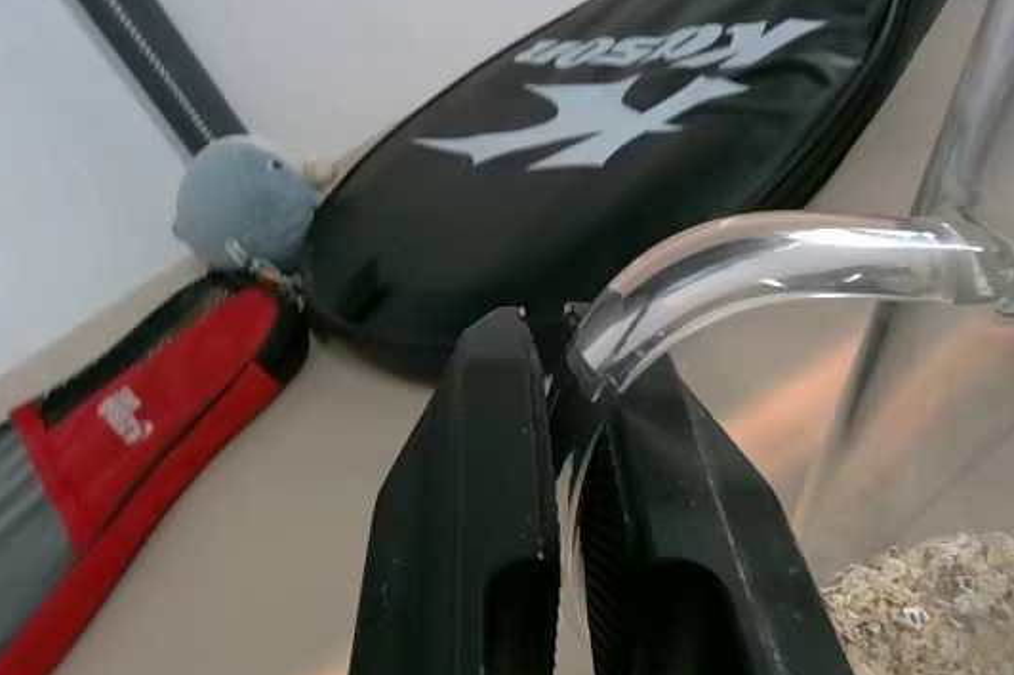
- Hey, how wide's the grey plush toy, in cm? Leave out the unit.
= 6.7
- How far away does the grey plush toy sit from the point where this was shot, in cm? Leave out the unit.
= 35.2
